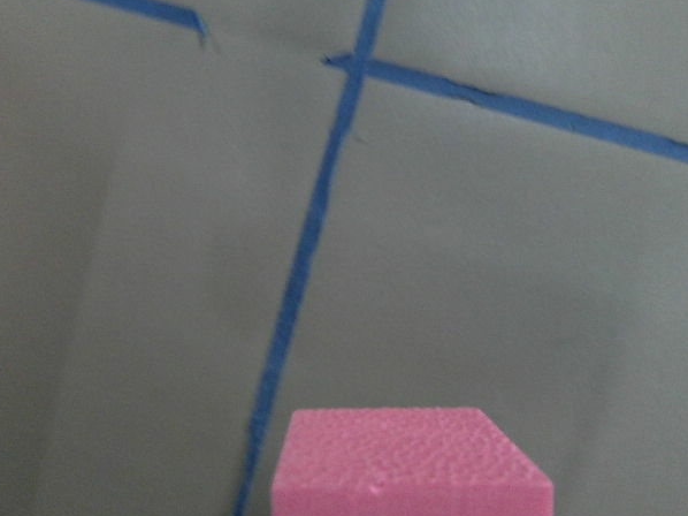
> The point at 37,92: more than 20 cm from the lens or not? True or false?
True
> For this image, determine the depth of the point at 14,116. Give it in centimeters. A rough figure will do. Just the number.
29
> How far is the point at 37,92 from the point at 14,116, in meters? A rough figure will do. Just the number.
0.02
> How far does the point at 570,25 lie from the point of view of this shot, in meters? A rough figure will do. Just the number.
0.28
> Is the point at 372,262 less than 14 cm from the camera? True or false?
False
